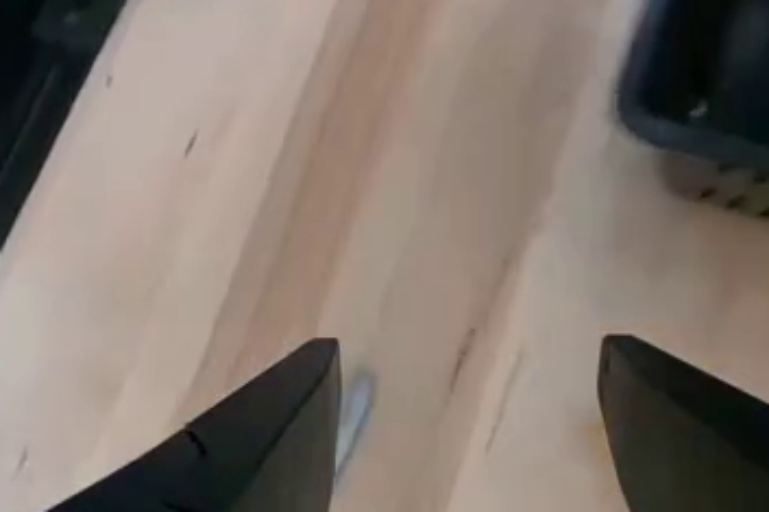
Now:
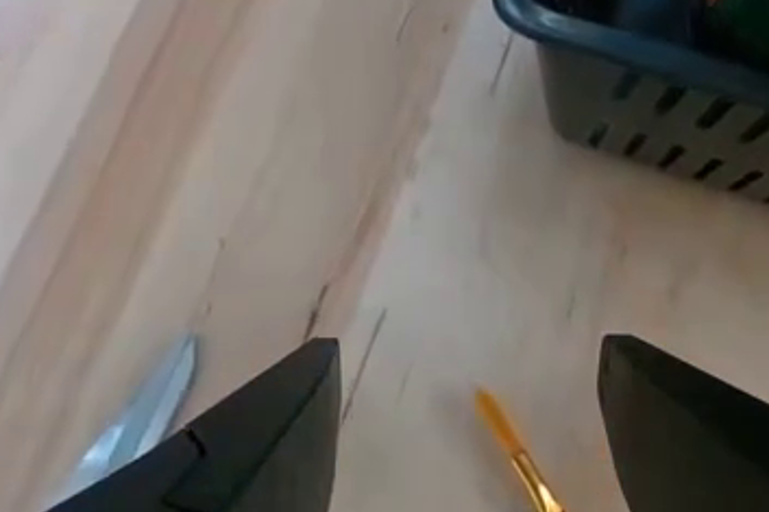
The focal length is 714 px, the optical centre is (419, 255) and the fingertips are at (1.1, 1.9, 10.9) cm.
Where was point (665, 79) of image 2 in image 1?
[758, 169]
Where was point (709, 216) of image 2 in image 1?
out of view
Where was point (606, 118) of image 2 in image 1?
[713, 184]
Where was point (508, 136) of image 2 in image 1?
[622, 191]
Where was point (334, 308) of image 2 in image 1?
[479, 349]
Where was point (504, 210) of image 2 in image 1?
[621, 257]
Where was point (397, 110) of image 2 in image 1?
[525, 172]
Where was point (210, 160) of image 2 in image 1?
[371, 223]
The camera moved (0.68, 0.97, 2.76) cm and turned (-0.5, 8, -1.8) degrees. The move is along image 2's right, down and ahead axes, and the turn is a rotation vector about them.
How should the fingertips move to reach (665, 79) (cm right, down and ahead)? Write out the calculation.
Same point in image 1: (758, 169)
Lens distortion: small
With the camera's turn undone = (758, 169) rotated by (0.5, -8, 1.8) degrees = (645, 176)
Disparity in y = 176 - 79 = 97 px
Pixels from centre = 176 - 255 = -79 px
Depth = (focal length * move down - pixels from centre * move ahead) / disparity = (714 * 0.97 - (-79) * 2.76) / 97 = (692.58 - (-218.04)) / 97 = 910.62 / 97 = 9.4 cm
Right of the camera = (x - centre x) * depth / focal length = (665 - 419) * 9.4 / 714 = 3.2 cm
Down from the camera = (y - centre y) * depth / focal length = (79 - 255) * 9.4 / 714 = -2.3 cm
From the fingertips = (right, down, depth) - fingertips = (3.2, -2.3, 9.4) - (1.1, 1.9, 10.9) = (2.1, -4.2, -1.5) cm
Would the fingertips close on that exact spot? no
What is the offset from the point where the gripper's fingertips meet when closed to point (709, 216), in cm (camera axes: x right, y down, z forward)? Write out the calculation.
Same point in image 1: out of view, so can't triangulate
Estimated depth ~ 14.4 cm
Right of the camera = (x - centre x) * depth / focal length = (709 - 419) * 14.4 / 714 = 5.8 cm
Down from the camera = (y - centre y) * depth / focal length = (216 - 255) * 14.4 / 714 = -0.8 cm
From the fingertips = (right, down, depth) - fingertips = (5.8, -0.8, 14.4) - (1.1, 1.9, 10.9) = (4.7, -2.7, 3.5) cm
Would the fingertips close on that exact spot? no
